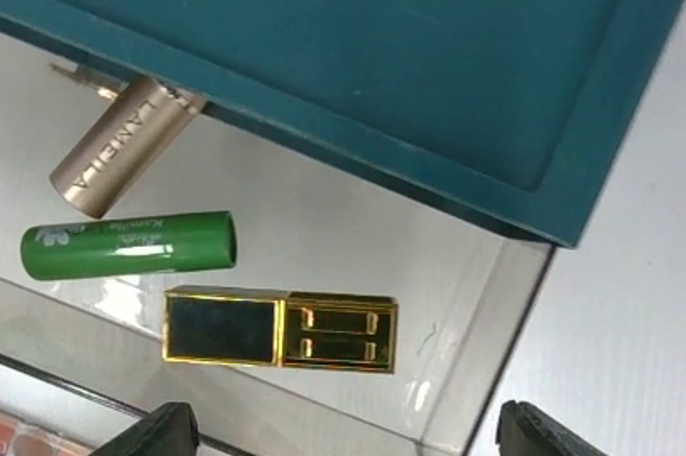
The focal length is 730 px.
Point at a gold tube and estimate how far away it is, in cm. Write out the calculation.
Location: (122, 146)
Edge pixels: (100, 117), (149, 163)
Apparent span = sqrt((149 - 100)**2 + (163 - 117)**2) = 67 px
Real span ~ 2.0 cm
Depth = focal length * real span / apparent span = 730 * 2.0 / 67 = 21.8 cm
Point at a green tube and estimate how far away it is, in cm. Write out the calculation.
Location: (127, 245)
Edge pixels: (20, 256), (236, 239)
Apparent span = sqrt((236 - 20)**2 + (256 - 239)**2) = 217 px
Real span ~ 7.0 cm
Depth = focal length * real span / apparent span = 730 * 7.0 / 217 = 23.5 cm
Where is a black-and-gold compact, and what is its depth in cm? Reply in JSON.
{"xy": [279, 328], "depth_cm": 23.2}
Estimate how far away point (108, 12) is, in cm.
17.1
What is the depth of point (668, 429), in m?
0.35
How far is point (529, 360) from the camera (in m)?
0.35
